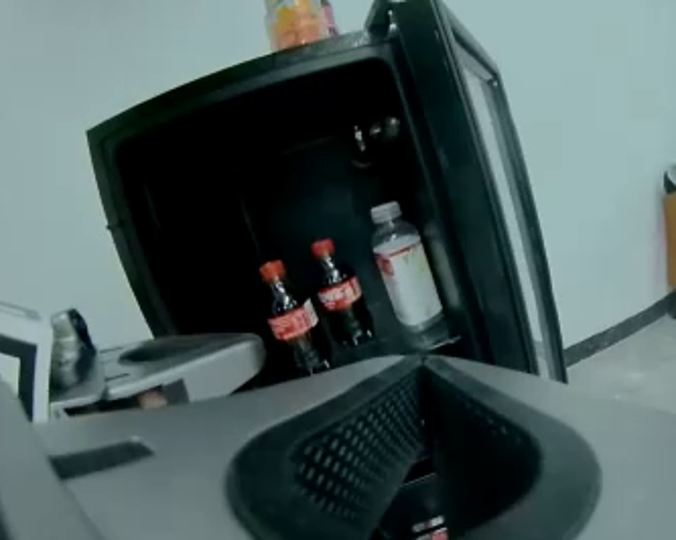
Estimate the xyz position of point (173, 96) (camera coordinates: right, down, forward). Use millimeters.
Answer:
(-183, -170, 290)

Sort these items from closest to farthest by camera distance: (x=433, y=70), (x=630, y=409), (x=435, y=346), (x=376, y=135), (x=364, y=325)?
(x=630, y=409), (x=433, y=70), (x=376, y=135), (x=435, y=346), (x=364, y=325)

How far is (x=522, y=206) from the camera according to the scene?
0.521 metres

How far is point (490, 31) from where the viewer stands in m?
0.629

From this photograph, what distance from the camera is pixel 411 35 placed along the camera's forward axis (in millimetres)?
222

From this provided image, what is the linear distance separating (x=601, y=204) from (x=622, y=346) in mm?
608

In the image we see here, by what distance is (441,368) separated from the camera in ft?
0.330

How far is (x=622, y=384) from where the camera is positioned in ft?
2.518

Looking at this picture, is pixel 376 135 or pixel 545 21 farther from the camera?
pixel 545 21

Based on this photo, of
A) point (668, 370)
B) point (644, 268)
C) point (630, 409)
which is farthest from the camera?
point (644, 268)

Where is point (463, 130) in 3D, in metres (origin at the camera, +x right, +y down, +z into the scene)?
(0.108, -0.123, 0.236)

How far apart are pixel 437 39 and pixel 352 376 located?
27.1cm

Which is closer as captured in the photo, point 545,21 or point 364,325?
point 364,325

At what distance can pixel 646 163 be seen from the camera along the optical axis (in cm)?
65.8

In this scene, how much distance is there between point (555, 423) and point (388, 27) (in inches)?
13.47

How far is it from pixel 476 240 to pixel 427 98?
0.145 metres

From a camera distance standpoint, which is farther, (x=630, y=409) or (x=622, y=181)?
(x=622, y=181)

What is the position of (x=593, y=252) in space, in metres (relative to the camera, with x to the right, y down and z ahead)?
(0.843, -0.026, 0.798)

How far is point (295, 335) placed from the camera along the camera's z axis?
1.332ft

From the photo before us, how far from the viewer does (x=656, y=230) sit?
0.727 m

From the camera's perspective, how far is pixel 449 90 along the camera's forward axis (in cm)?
22.7

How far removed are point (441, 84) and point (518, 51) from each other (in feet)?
2.421

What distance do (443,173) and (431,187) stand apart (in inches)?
1.01
